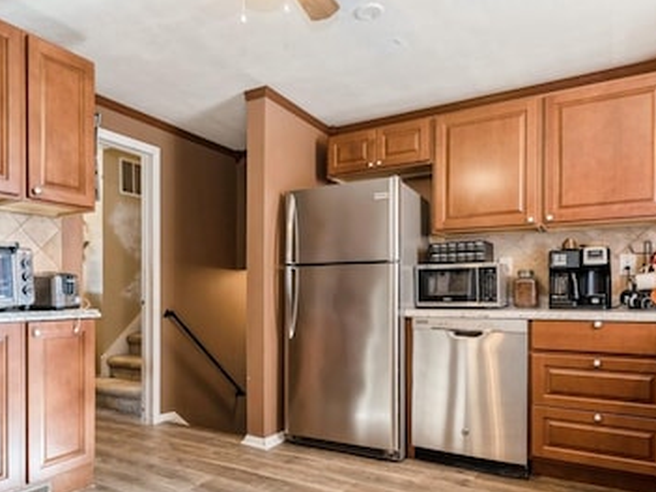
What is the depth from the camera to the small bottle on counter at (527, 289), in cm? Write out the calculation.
Edges: (525, 269), (525, 308)
Physical size parallel to the image plane ~ 25.6 cm
Apparent size = 308 - 269 = 39 px
Focal length ~ 490 px
Distance = focal length * physical size / apparent size = 490 * 25.6 / 39 = 321.6 cm
